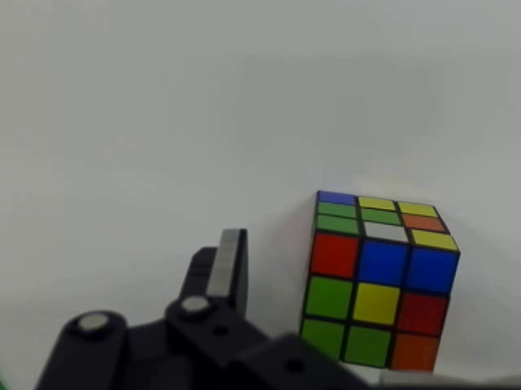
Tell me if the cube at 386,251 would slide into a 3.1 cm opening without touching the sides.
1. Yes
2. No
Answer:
2
